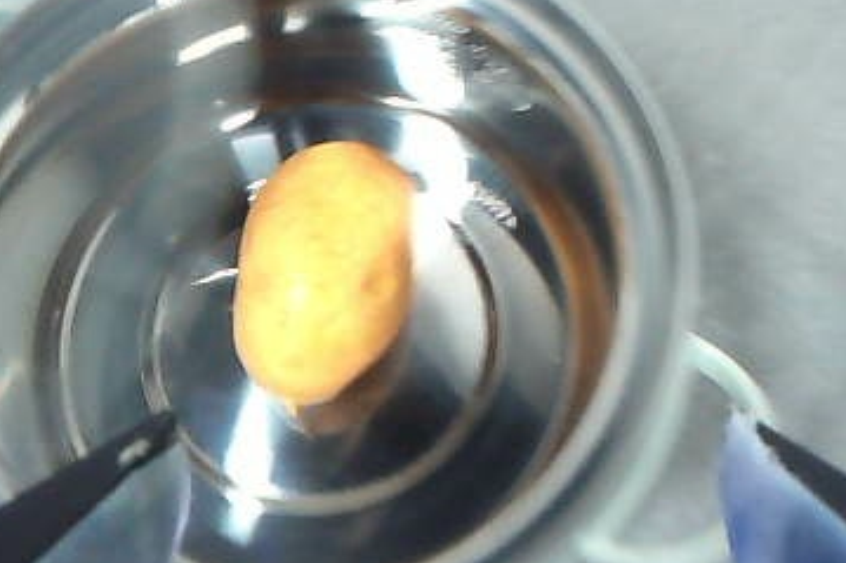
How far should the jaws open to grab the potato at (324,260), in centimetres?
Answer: Best guess: 6 centimetres.
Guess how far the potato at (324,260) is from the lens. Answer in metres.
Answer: Maybe 0.33 metres.
